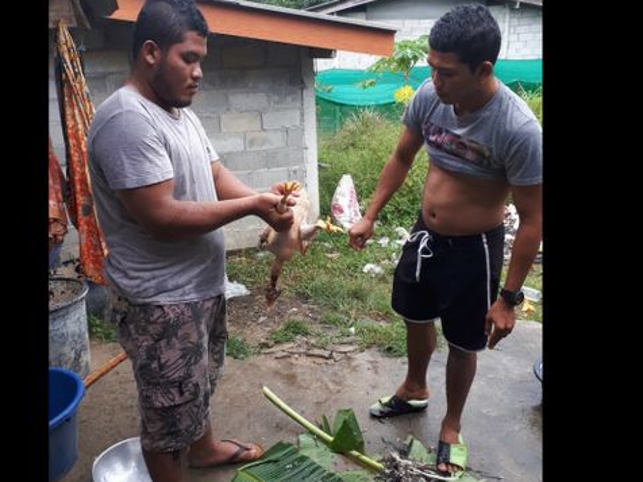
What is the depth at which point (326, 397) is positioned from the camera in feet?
12.4

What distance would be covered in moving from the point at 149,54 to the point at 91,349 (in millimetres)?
3119

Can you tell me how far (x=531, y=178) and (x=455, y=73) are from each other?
603 mm

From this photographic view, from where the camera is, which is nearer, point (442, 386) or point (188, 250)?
point (188, 250)

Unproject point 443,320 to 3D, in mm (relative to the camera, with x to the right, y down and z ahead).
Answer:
(658, 429, 2994)

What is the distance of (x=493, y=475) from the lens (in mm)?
3033

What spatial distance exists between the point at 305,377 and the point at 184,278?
2.13 meters

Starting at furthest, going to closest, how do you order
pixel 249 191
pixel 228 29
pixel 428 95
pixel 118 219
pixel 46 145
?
pixel 228 29
pixel 428 95
pixel 249 191
pixel 118 219
pixel 46 145

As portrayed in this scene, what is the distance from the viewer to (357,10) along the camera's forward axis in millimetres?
17308

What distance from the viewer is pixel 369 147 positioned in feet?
31.2

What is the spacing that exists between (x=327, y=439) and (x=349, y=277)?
9.63 ft

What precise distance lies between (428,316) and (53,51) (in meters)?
3.49

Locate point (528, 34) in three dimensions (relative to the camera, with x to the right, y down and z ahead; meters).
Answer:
(6.59, -6.58, 17.54)

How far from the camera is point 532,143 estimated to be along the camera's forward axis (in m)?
2.48

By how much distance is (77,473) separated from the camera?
292 centimetres

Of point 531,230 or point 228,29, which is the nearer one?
point 531,230

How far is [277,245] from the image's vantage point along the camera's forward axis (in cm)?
256

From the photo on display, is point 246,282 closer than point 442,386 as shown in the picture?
No

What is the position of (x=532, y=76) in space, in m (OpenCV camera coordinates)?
(5.04, -3.94, 13.18)

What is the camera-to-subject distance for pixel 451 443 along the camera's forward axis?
3.10 m

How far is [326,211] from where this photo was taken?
768 cm

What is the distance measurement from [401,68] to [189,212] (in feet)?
36.3

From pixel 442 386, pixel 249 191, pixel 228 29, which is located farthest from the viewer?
pixel 228 29
